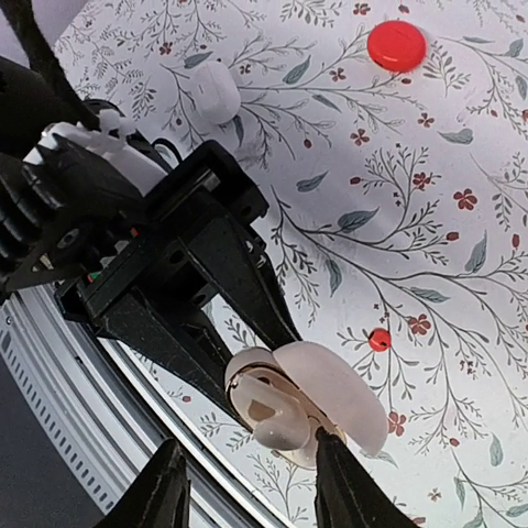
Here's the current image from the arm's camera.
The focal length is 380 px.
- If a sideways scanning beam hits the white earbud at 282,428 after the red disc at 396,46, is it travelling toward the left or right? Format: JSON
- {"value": "left"}
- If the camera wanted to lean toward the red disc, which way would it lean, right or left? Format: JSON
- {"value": "right"}
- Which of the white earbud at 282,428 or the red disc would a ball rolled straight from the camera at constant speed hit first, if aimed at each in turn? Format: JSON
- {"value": "the white earbud"}
